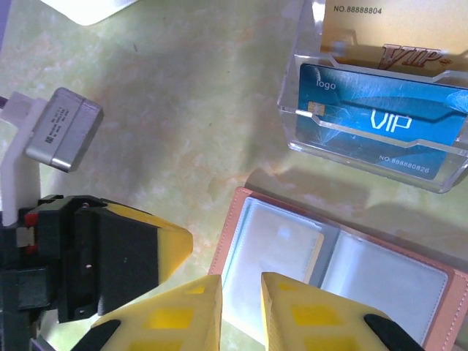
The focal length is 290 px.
> sideways offset the gold card at (x=414, y=36) vs gripper
a. left: 8.8 cm
b. right: 8.8 cm
b. right: 8.8 cm
> For a straight-on approach to the blue credit card at (x=404, y=110), what lateral and vertical repositioning does the gripper need first?
a. left: 8.8 cm, down: 4.1 cm
b. right: 8.8 cm, up: 4.1 cm
c. right: 8.8 cm, down: 4.1 cm
d. left: 8.8 cm, up: 4.1 cm
b. right: 8.8 cm, up: 4.1 cm
> Along the approach direction, how far must the gripper still advance to reach the gold card at (x=414, y=36)?
a. 13.4 cm
b. 8.9 cm
b. 8.9 cm
> Looking down the gripper's axis, how far ahead of the tips is the blue credit card at (x=404, y=110)?
a. 14.7 cm
b. 8.3 cm
b. 8.3 cm
